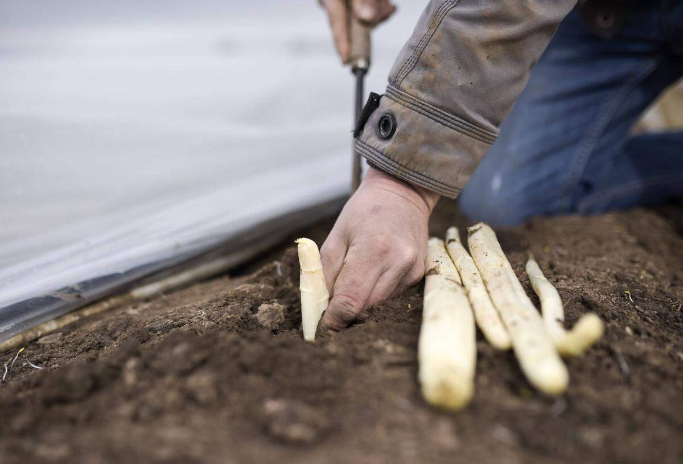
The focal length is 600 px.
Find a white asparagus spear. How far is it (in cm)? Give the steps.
Location: (446, 333)
Edges: (439, 239), (450, 409)
Span in pixels = √((450 − 439)² + (409 − 239)²) = 170 px
Actual span ≈ 10.4 cm
Distance from the camera = focal length × actual span ÷ span in pixels = 600 × 10.4 ÷ 170 = 36.7 cm
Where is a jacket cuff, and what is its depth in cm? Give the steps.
Location: (423, 143)
Edges: (365, 124), (478, 163)
Span in pixels = √((478 − 365)² + (163 − 124)²) = 120 px
Actual span ≈ 9.9 cm
Distance from the camera = focal length × actual span ÷ span in pixels = 600 × 9.9 ÷ 120 = 49.5 cm
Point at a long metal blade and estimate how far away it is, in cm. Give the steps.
Location: (358, 114)
Edges: (352, 192), (361, 69)
Span in pixels = √((361 − 352)² + (192 − 69)²) = 123 px
Actual span ≈ 13.2 cm
Distance from the camera = focal length × actual span ÷ span in pixels = 600 × 13.2 ÷ 123 = 64.4 cm
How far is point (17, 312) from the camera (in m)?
0.535
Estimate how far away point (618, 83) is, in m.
0.757
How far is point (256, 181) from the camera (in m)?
0.741
